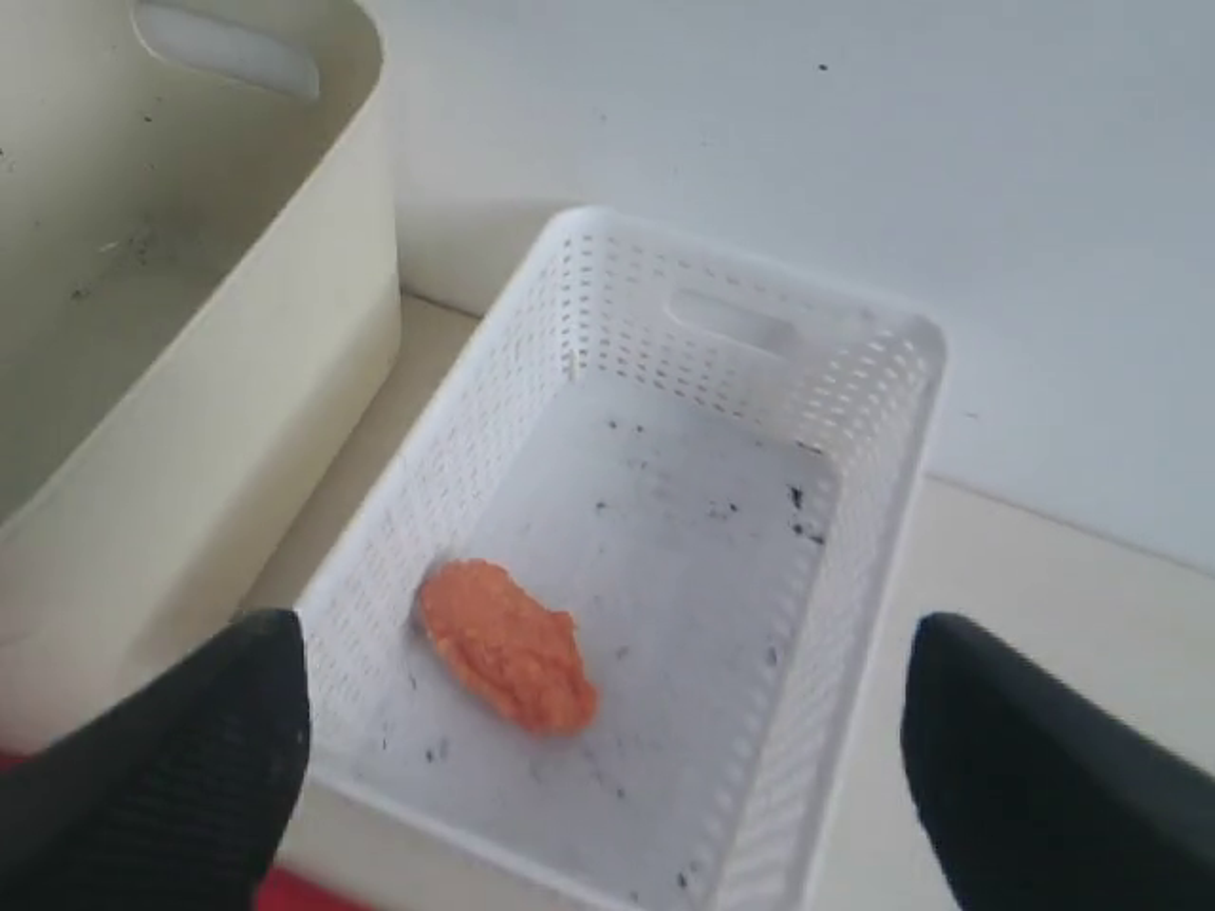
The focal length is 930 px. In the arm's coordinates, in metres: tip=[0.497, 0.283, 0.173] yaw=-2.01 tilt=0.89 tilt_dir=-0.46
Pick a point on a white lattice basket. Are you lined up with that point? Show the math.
White lattice basket: pixel (676, 427)
Where the gripper would land if it went straight down: (576, 854)
Error right in the image ≈ 0.037 m
Error up in the image ≈ 0.160 m
Image right, in the arm's axes = (cos(yaw), sin(yaw)) = (cos(-2.01), sin(-2.01)) = (-0.425, -0.905)
Image up, in the arm's axes = (-sin(yaw), cos(yaw)) = (0.905, -0.425)
Move = error right * image right + error up * image up = 0.037 * (-0.425, -0.905) + 0.160 * (0.905, -0.425) = (0.129, -0.101) m
Goal = tip + move = (0.497, 0.283) + (0.129, -0.101) = (0.626, 0.182) m
Distance to move = sqrt(0.129^2 + (-0.101)^2) = 0.164 m
Lined up (within 0.02 m)? 0.164 >= 0.02, so no
